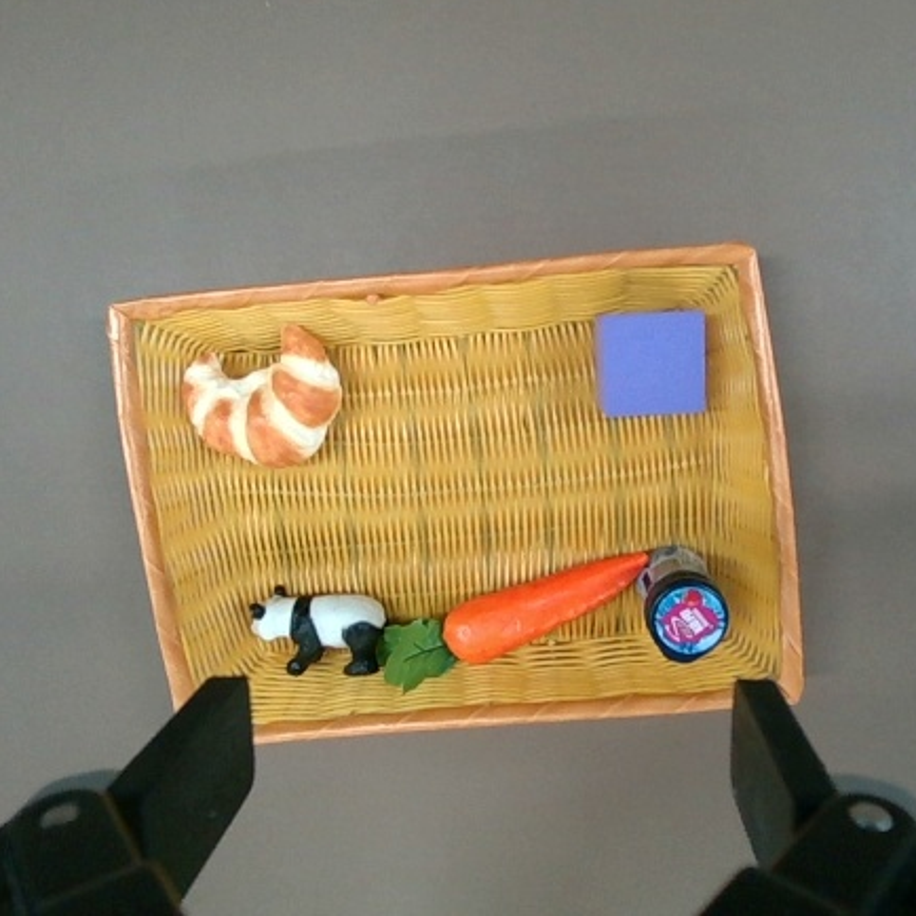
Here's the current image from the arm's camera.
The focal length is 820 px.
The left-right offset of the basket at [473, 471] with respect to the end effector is 37 millimeters to the left.
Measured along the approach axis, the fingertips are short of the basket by 389 millimeters.
